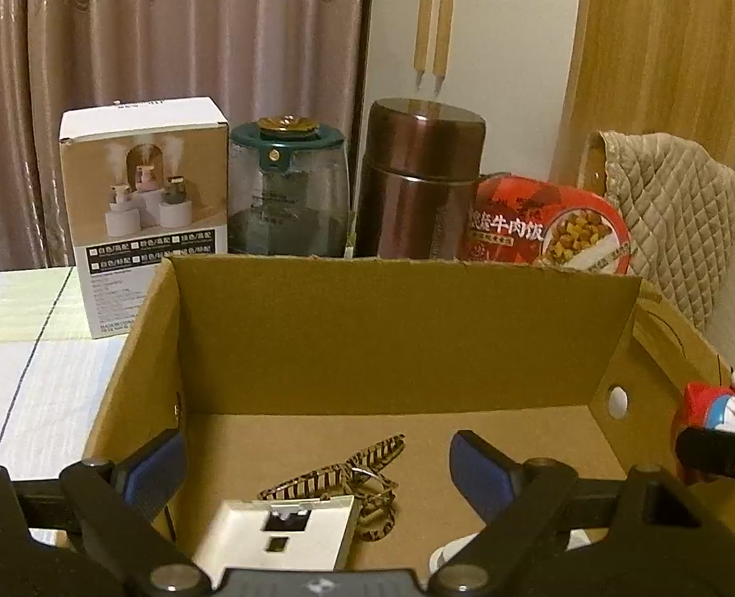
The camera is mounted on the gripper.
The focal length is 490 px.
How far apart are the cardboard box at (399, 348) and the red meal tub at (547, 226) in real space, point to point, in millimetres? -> 276
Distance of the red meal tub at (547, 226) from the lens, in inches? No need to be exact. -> 20
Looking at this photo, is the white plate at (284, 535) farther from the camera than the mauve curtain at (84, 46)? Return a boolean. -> false
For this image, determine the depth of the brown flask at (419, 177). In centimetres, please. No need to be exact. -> 42
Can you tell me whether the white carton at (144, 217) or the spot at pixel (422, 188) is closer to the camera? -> white carton at (144, 217)
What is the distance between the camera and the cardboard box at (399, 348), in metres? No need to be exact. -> 0.32
